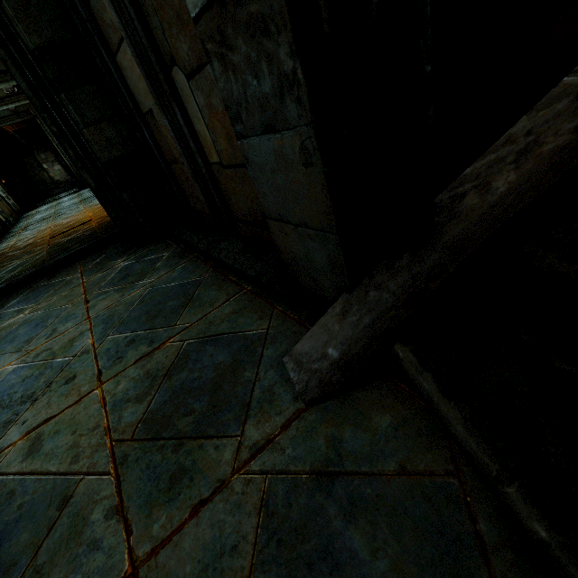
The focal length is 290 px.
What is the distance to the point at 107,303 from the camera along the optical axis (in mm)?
2332

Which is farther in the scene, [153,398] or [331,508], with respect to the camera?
[153,398]

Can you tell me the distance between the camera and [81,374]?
5.44 feet

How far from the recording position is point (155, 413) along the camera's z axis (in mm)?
1255

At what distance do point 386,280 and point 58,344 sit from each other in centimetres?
225

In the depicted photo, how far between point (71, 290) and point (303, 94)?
3070 millimetres

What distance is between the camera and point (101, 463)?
1132 mm

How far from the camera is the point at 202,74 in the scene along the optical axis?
4.72 feet

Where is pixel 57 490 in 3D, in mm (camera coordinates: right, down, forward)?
(-877, 765, 1095)

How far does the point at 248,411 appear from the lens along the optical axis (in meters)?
1.12

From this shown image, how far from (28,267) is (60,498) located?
15.8ft

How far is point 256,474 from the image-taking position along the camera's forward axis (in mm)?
922

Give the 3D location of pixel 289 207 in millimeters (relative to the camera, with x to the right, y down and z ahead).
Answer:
(2, -319, 1127)

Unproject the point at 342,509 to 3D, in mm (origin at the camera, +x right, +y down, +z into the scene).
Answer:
(145, 597, 781)

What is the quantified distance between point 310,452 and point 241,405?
0.34 meters

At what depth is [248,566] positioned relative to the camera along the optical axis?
745mm

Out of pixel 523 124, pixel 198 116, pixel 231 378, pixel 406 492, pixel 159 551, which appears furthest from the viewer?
pixel 198 116

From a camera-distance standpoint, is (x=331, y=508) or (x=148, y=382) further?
(x=148, y=382)

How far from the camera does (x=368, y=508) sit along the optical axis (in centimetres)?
77

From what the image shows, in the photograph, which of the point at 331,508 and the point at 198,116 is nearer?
the point at 331,508

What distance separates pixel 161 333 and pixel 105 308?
871 mm

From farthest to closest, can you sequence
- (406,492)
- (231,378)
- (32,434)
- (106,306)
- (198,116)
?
(106,306) > (198,116) > (32,434) > (231,378) > (406,492)

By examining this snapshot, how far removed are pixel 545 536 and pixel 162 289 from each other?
2289mm
